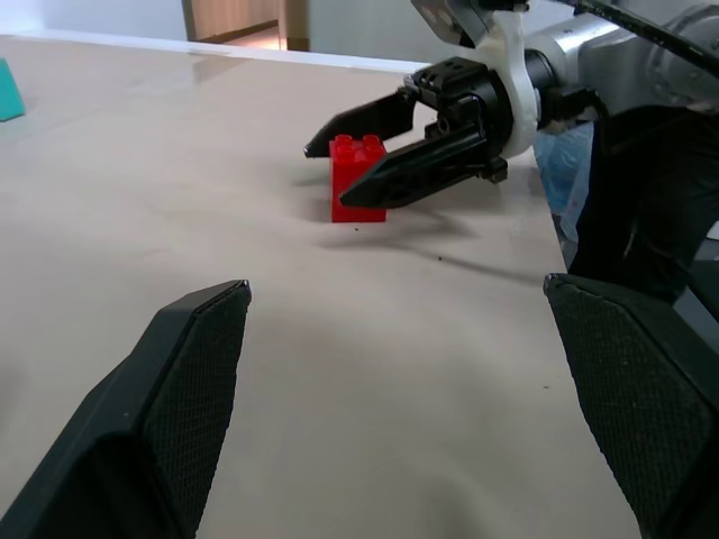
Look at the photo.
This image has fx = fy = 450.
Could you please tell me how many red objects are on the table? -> One
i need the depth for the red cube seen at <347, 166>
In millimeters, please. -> Roughly 217 mm.
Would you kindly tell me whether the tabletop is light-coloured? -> Yes, it is.
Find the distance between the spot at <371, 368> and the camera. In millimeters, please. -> Roughly 155 mm.
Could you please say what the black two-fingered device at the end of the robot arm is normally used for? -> Grasping and holding objects
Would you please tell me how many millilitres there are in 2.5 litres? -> There are 2,500 millilitres in 2.5 litres.
